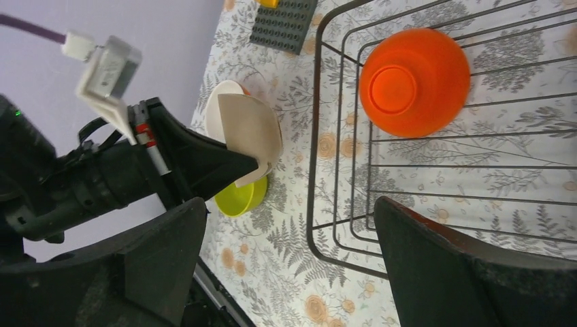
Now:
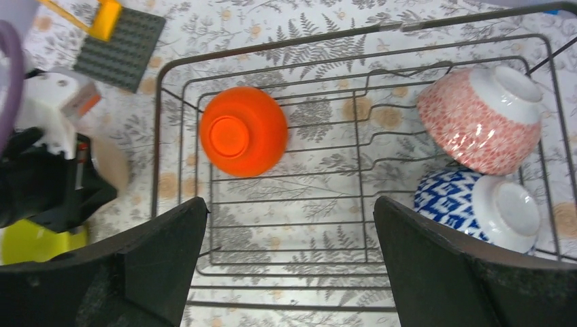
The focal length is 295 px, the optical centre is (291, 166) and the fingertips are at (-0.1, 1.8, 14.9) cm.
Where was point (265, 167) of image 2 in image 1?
[434, 125]
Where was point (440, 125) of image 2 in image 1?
out of view
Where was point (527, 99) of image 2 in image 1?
out of view
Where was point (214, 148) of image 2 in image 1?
[375, 104]
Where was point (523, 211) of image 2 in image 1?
out of view
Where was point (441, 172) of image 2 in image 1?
out of view
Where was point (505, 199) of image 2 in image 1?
out of view
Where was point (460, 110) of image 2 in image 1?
out of view
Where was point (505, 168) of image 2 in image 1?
out of view
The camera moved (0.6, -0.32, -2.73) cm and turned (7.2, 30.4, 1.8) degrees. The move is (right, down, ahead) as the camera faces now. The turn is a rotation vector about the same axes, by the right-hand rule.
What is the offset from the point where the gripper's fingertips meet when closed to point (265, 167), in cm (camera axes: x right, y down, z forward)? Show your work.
Match in image 1: (434, 125)
Lens distortion: small
Without the rotation = (434, 125) rotated by (-7.2, -30.4, -1.8) degrees = (266, 164)
Shift in y = 164 - 167 = -3 px, too small to triangulate
Depth by eye ~ 35.2 cm
Right of the camera = (x - centre x) * depth / focal length = (265 - 291) * 35.2 / 295 = -3.1 cm
Down from the camera = (y - centre y) * depth / focal length = (167 - 166) * 35.2 / 295 = 0.1 cm
Offset = (right, down, depth) - fingertips = (-3.1, 0.1, 35.2) - (-0.1, 1.8, 14.9) = (-3.0, -1.7, 20.3) cm
Between the fingers? no
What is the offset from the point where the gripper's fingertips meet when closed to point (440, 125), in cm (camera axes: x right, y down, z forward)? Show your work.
Match in image 1: out of view, so can't triangulate
Depth by eye ~ 26.5 cm
Right of the camera = (x - centre x) * depth / focal length = (440 - 291) * 26.5 / 295 = 13.4 cm
Down from the camera = (y - centre y) * depth / focal length = (125 - 166) * 26.5 / 295 = -3.7 cm
Offset = (right, down, depth) - fingertips = (13.4, -3.7, 26.5) - (-0.1, 1.8, 14.9) = (13.5, -5.5, 11.6) cm
Between the fingers? no
